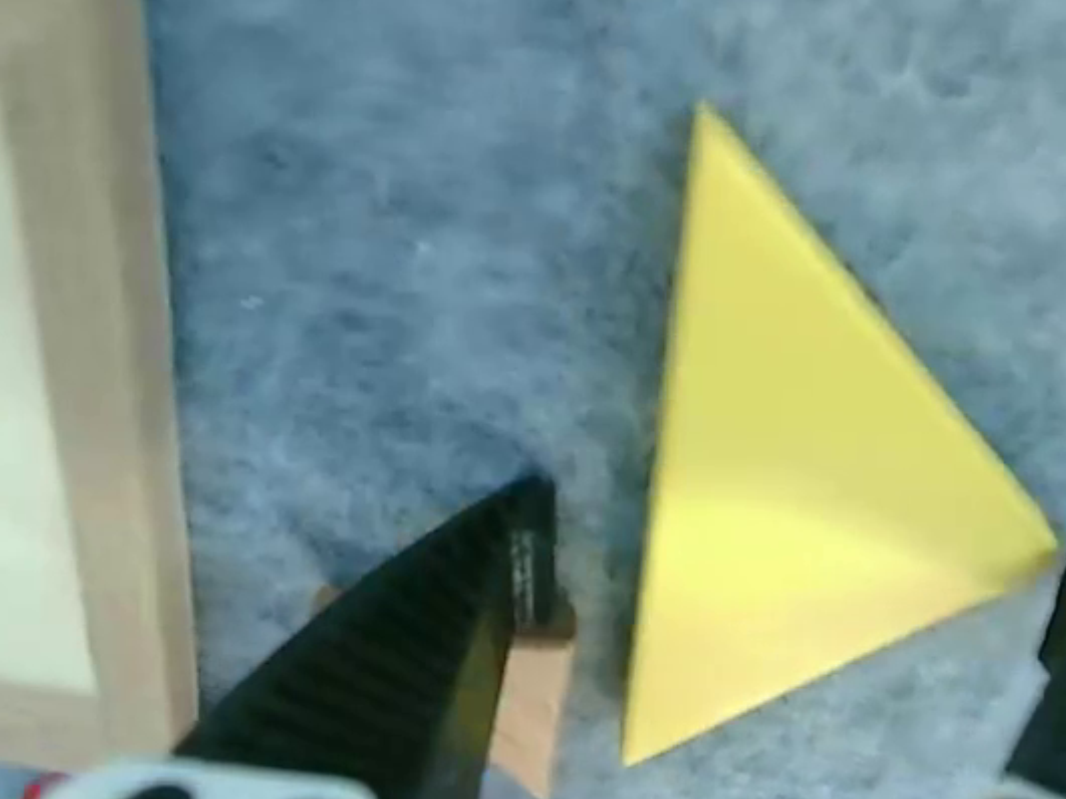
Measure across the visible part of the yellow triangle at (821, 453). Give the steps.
Real size ≈ 4.1 cm
Edges: (657, 434), (1014, 476)
Apparent size = √((1014 − 657)² + (476 − 434)²) = 359 px
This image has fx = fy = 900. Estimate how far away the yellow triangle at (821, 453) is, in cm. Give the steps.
Depth = focal length × real size / apparent size = 900 × 4.1 / 359 = 10.3 cm
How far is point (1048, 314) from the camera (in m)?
0.097
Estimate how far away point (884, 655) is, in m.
0.127
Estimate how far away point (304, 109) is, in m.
0.088
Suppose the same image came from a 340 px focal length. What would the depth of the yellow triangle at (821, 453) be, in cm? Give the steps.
Depth = focal length × real size / apparent size = 340 × 4.1 / 359 = 3.9 cm
